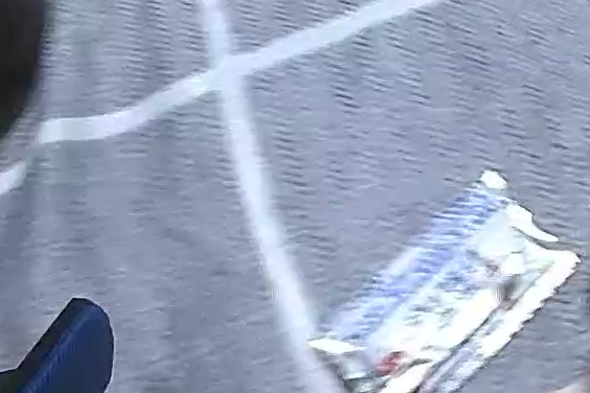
The estimate for the length of the silver packet is 0.058 m.
Side to side, the width of the silver packet is about 0.032 m.
The silver packet lies at roughly 0.144 m from the camera.
